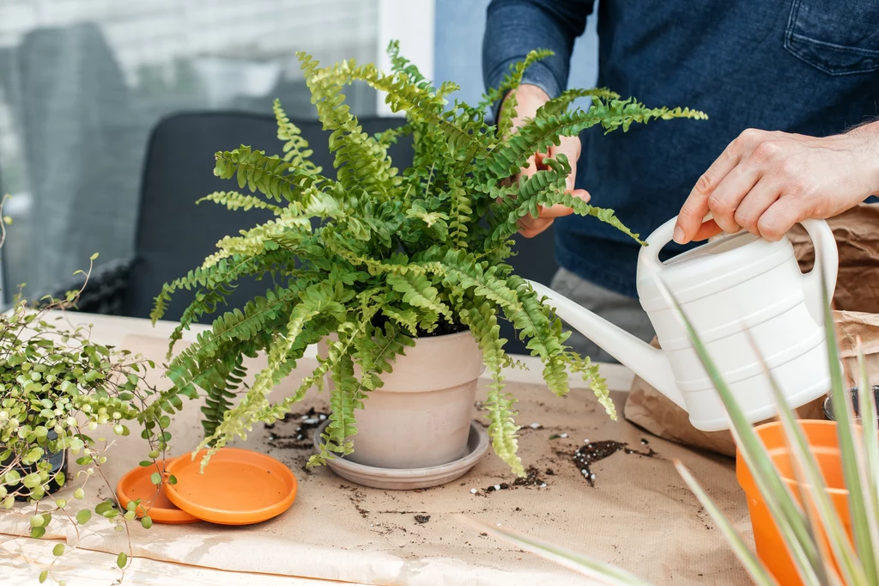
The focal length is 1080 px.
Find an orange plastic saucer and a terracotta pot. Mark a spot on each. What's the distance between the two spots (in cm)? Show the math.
Orange plastic saucer: pixel (232, 486), depth ≈ 111.7 cm
Terracotta pot: pixel (420, 405), depth ≈ 113.9 cm
Offset across the image ≈ 21.1 cm
Depth offset = 113.9 - 111.7 = 2.2 cm
Distance = √(offset across the image² + depth offset²) = √(21.1² + 2.2²) = 21.2 cm
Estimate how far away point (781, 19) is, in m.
1.470
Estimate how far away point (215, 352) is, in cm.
110.5
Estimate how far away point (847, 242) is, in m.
1.267
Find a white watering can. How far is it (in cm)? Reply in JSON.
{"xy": [724, 320], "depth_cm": 101.0}
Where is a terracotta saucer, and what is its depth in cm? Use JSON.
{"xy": [409, 474], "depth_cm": 114.7}
